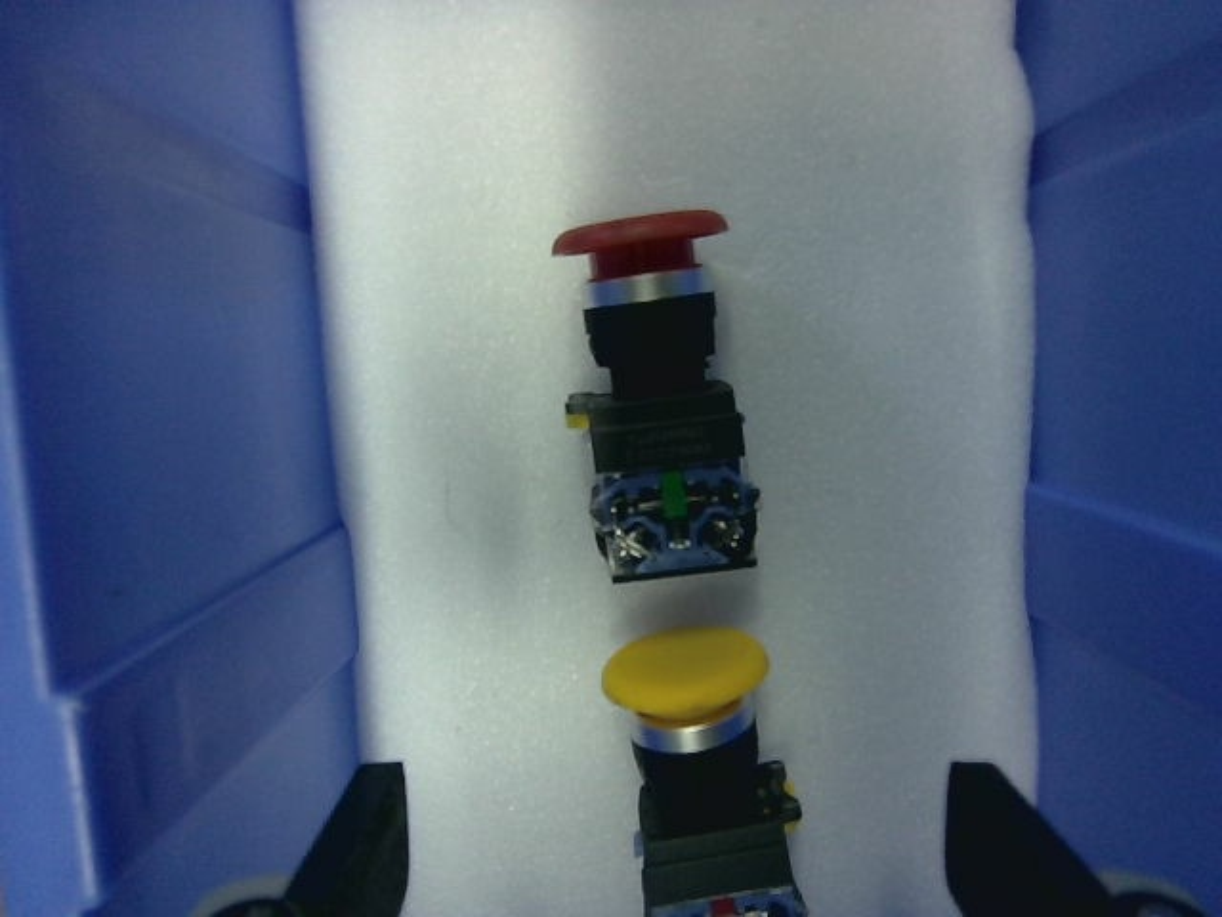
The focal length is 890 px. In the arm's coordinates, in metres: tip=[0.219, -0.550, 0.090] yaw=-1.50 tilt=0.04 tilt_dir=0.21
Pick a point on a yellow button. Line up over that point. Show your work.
Yellow button: pixel (676, 677)
Going straight down, the gripper lands at: (674, 712)
Error right in the picture ~ 0.001 m
Error up in the picture ~ 0.007 m
Picture right, in the arm's axes = (cos(yaw), sin(yaw)) = (cos(-1.50), sin(-1.50)) = (0.071, -0.997)
Picture up, in the arm's axes = (-sin(yaw), cos(yaw)) = (0.997, 0.071)
Move = error right * picture right + error up * picture up = 0.001 * (0.071, -0.997) + 0.007 * (0.997, 0.071) = (0.007, -0.001) m
New position = tip + move = (0.219, -0.550) + (0.007, -0.001) = (0.226, -0.551) m
Distance to move = sqrt(0.007**2 + (-0.001)**2) = 0.007 m
Lined up before the move (within 0.02 m)? 0.007 < 0.02, so yes
